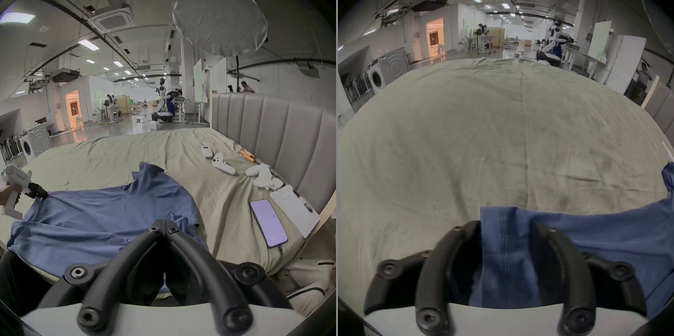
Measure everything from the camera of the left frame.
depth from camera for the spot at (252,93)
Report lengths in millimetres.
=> The camera is 514 millimetres from the spot at (252,93).
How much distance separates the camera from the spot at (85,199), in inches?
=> Maybe 14.2 inches.
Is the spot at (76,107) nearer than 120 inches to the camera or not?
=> No.
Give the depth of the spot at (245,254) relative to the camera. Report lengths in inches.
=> I'd say 7.9 inches.
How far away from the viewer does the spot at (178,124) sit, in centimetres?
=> Close to 372.5 centimetres.
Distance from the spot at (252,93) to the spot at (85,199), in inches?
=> Roughly 37.2 inches.
